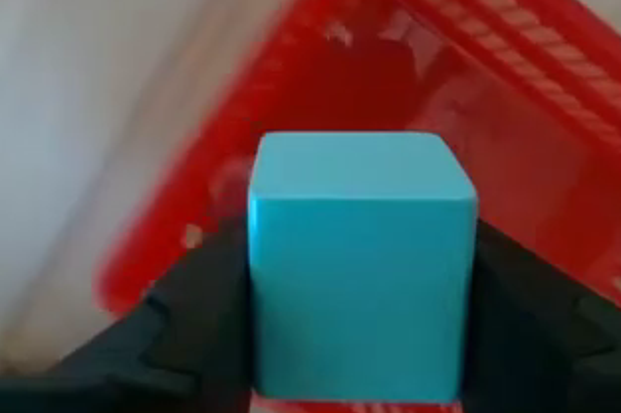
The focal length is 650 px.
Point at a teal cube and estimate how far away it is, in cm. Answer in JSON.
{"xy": [360, 265], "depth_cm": 8.4}
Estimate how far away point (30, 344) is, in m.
0.207
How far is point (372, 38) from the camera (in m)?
0.189
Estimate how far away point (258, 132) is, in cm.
19.4
